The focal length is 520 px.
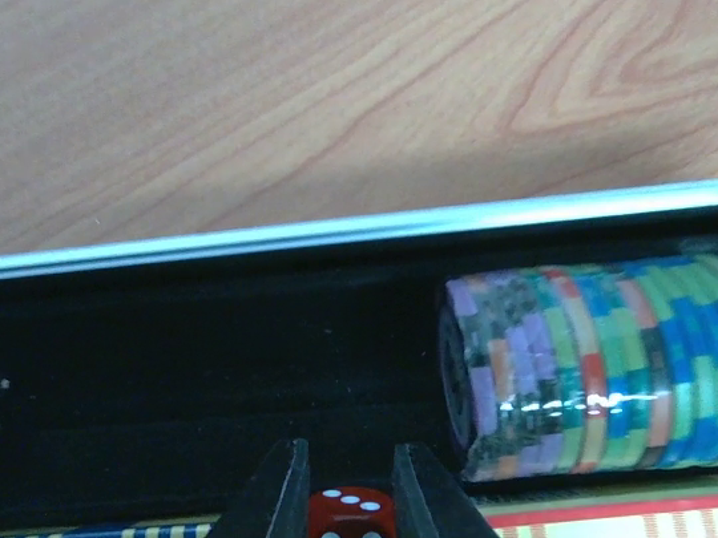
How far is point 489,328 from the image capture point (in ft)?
0.28

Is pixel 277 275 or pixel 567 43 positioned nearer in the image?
pixel 277 275

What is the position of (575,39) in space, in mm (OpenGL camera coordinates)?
(59, 63, -145)

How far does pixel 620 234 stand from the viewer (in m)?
0.10

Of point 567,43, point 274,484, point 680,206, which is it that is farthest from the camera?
point 567,43

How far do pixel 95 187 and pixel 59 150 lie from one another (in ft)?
0.05

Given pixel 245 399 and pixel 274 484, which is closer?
pixel 274 484

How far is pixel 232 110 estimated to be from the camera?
0.14 meters

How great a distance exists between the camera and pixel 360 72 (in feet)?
0.48

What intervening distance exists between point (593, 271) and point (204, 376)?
0.291 feet

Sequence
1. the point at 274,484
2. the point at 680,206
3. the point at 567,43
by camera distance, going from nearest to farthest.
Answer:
1. the point at 274,484
2. the point at 680,206
3. the point at 567,43

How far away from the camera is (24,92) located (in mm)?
150

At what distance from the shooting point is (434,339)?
12.4cm

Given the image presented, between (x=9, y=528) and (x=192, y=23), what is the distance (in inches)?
5.37

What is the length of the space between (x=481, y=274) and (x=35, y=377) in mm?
110

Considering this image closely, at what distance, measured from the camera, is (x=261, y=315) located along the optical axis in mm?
113

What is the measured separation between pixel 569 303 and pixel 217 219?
0.299 ft

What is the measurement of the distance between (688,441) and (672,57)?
10.7 cm

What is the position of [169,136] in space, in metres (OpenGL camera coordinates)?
(-0.053, 0.037, -0.144)

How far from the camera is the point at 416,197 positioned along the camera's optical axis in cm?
13.7

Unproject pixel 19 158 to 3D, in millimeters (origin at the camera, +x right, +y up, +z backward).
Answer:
(-97, 31, -145)

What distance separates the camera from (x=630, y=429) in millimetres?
85

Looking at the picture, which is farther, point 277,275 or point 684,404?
point 277,275
